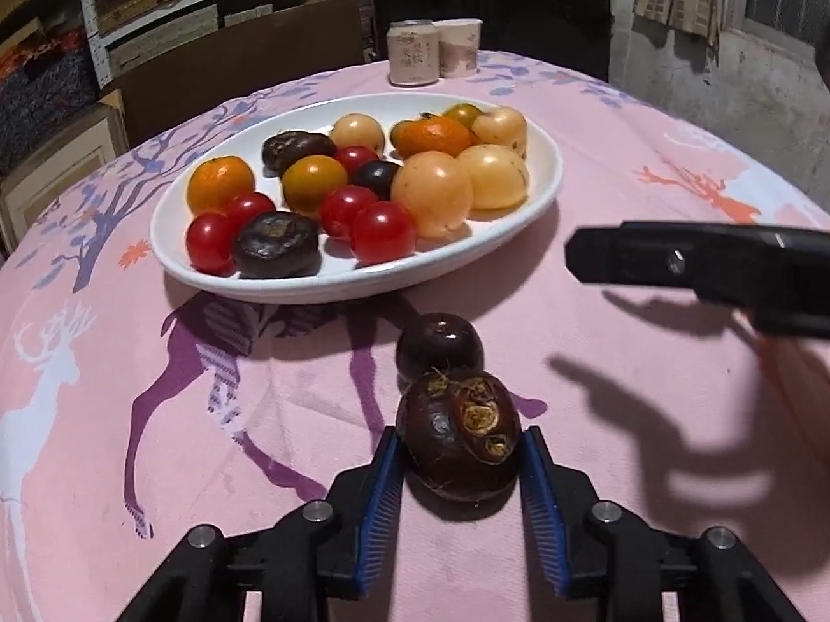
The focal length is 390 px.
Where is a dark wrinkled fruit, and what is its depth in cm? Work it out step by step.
Location: (457, 421)
Edges: (458, 368), (458, 501)
Size in pixels = 501 - 368 = 133 px
True size ~ 4.0 cm
Depth = focal length * true size / size in pixels = 390 * 4.0 / 133 = 11.7 cm
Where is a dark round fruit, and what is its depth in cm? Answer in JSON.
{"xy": [276, 245], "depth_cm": 15.8}
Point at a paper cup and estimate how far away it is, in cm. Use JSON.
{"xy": [457, 35], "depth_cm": 40.0}
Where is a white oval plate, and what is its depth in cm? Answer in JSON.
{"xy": [340, 279], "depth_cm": 13.3}
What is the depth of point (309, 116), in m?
0.279
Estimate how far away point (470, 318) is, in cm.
16.9
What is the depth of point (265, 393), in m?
0.144
